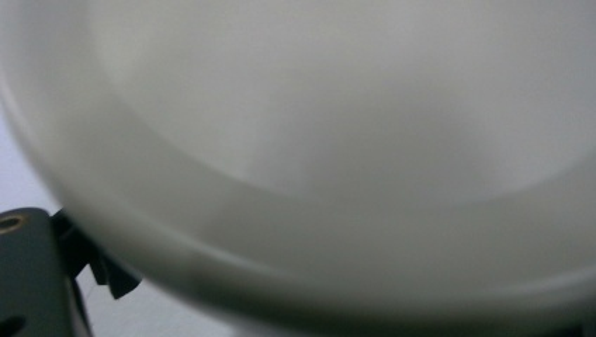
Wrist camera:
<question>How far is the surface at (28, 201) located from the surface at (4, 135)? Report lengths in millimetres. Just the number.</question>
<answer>56</answer>
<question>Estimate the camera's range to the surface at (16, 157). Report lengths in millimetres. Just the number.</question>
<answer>189</answer>
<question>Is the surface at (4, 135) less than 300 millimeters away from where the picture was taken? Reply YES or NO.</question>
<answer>YES</answer>
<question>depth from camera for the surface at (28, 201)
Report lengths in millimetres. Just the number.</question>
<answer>176</answer>
